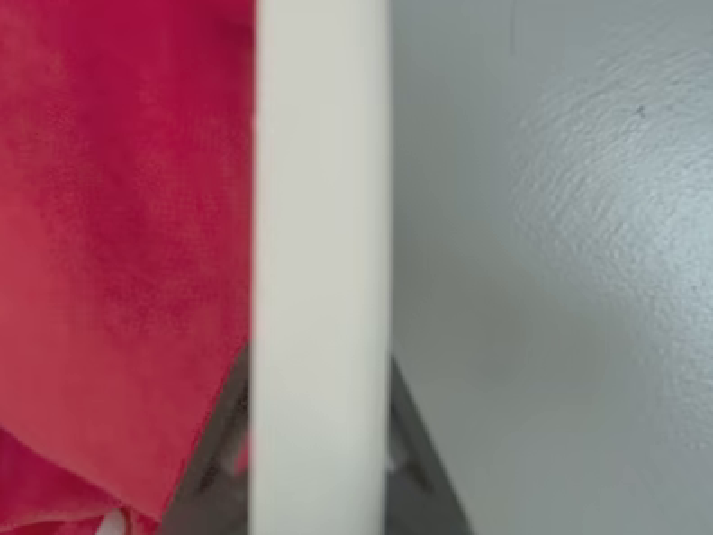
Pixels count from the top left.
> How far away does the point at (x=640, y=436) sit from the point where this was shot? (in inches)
8.9 inches.
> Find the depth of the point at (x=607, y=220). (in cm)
22.3 centimetres.
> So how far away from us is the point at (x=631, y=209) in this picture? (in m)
0.221 metres.
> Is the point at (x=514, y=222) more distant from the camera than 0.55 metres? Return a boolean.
False
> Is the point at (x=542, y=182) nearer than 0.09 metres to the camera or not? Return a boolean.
False
